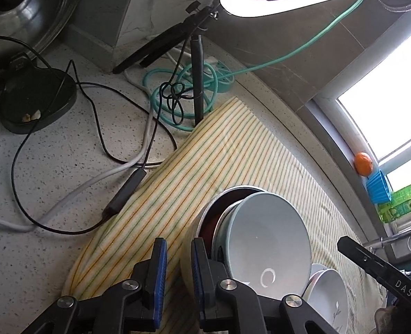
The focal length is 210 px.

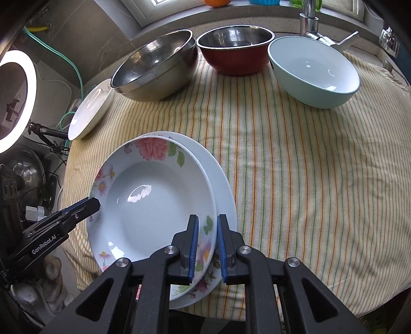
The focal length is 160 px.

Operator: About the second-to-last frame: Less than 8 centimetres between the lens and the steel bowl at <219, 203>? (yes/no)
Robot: no
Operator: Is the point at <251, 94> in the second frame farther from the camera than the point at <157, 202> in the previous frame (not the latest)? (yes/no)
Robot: no
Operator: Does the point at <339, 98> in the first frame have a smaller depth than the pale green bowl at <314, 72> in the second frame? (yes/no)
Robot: no
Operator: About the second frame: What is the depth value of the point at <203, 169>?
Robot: 14 centimetres
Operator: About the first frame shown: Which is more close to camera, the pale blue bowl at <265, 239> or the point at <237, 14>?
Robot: the pale blue bowl at <265, 239>
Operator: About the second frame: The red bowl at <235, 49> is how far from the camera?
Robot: 13 centimetres
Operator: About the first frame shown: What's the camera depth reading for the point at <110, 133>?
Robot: 27 centimetres
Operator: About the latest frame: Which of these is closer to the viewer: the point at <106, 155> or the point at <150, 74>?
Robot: the point at <150, 74>
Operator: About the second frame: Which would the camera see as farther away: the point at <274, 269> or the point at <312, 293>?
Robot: the point at <274, 269>
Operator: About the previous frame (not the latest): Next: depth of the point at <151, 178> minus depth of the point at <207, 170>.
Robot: -4 centimetres
